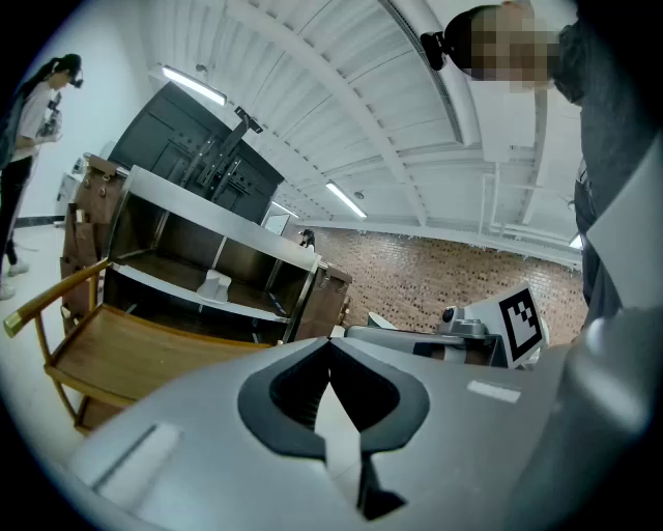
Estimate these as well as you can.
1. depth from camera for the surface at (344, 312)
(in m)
3.67
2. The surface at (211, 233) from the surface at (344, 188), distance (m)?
3.36
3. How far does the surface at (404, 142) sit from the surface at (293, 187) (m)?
3.56
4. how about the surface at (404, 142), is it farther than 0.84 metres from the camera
Yes.
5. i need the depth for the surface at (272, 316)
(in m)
0.62
